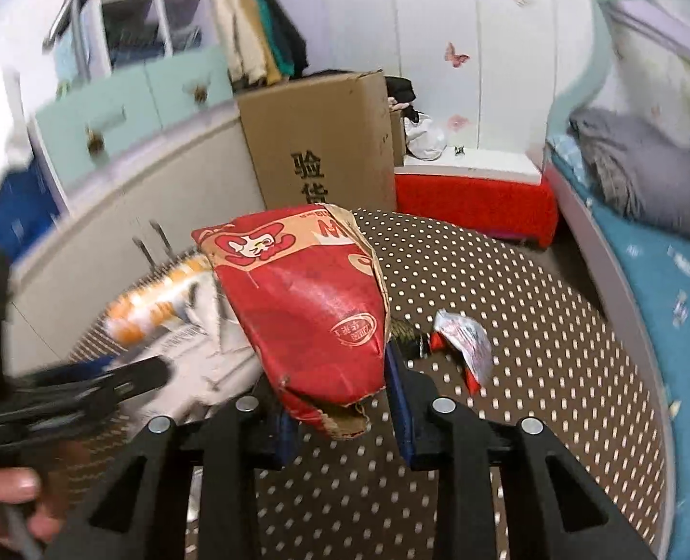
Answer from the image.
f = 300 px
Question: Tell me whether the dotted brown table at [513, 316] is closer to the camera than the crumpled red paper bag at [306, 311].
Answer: No

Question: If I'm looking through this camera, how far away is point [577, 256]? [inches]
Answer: 46.6

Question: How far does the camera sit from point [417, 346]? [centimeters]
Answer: 19.3

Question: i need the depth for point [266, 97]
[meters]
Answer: 0.799

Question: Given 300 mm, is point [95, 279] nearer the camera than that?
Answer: No

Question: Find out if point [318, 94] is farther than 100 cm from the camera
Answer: No

